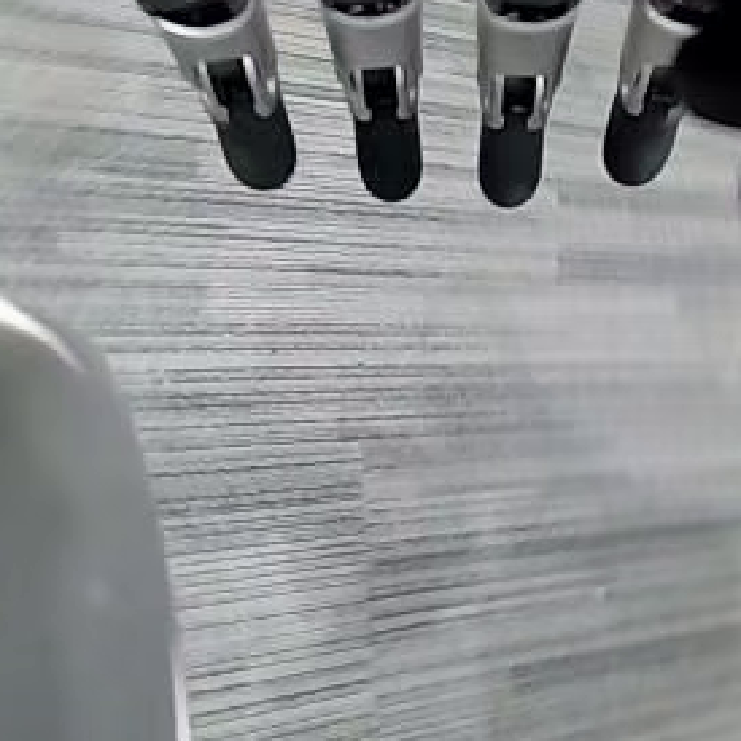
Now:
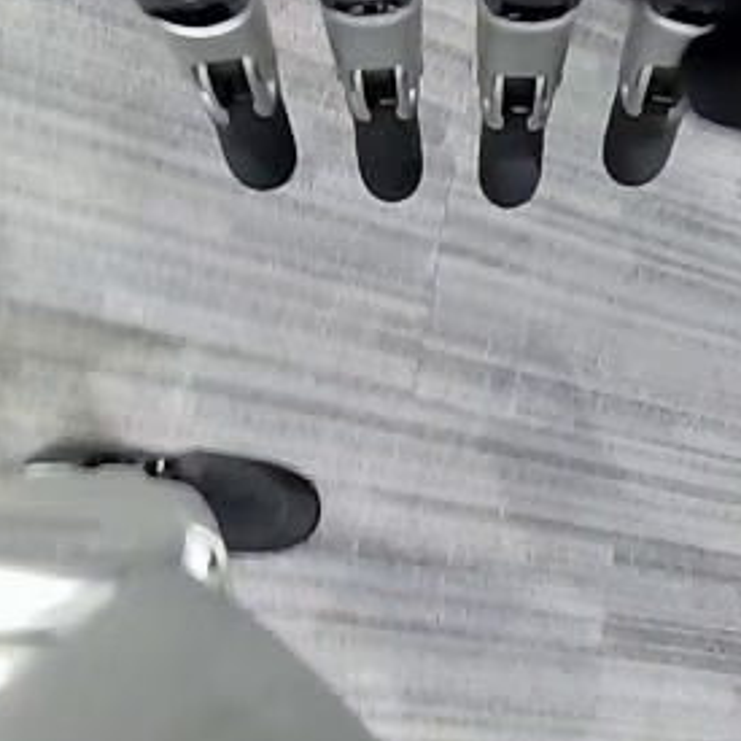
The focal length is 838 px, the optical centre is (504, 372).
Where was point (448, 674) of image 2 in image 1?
[431, 258]
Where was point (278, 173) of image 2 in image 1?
on the gripper
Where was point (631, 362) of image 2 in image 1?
out of view
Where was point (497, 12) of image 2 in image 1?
on the gripper
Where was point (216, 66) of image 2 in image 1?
on the gripper
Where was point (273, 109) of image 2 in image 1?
on the gripper
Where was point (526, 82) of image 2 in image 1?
on the gripper
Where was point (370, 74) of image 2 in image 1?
on the gripper
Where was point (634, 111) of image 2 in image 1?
on the gripper
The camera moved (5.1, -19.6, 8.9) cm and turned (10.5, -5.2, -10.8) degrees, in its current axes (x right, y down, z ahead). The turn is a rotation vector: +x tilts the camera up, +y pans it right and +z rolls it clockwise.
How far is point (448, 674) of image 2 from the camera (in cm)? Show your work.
Same point in image 1: (431, 258)
Lens distortion: small
Without the rotation = (431, 258) rotated by (-10.5, 5.2, 10.8) degrees = (515, 407)
Disparity in y = 407 - 674 = -267 px
Pixels from centre = 407 - 372 = 35 px
Depth = (focal length × move down - pixels from centre × move ahead) / disparity = (838 × (-19.6) - 35 × 8.9) / (-267) = (-16424.8 - 311.5) / (-267) = -16736.3 / (-267) = 62.7 cm
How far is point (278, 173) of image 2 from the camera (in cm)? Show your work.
Same point in image 1: it moves with the camera, so can't triangulate
Estimated depth ≈ 18.3 cm
